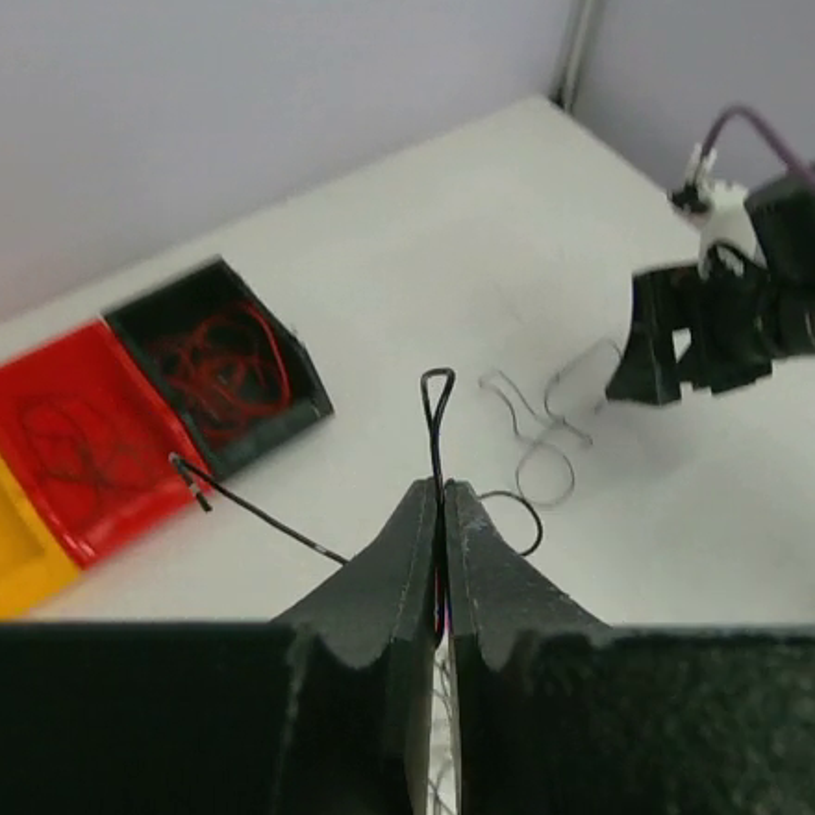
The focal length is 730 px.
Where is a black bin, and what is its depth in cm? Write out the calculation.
Pixel: (236, 376)
Edges: (169, 283), (281, 443)
Size in pixels = sqrt((281 - 169)^2 + (443 - 283)^2) = 195 px
Actual size: about 18.1 cm
Depth = focal length * actual size / size in pixels = 730 * 18.1 / 195 = 67.8 cm
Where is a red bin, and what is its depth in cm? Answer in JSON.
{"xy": [84, 432], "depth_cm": 64.2}
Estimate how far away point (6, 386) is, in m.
0.597
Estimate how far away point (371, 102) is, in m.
0.819
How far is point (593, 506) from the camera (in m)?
0.654
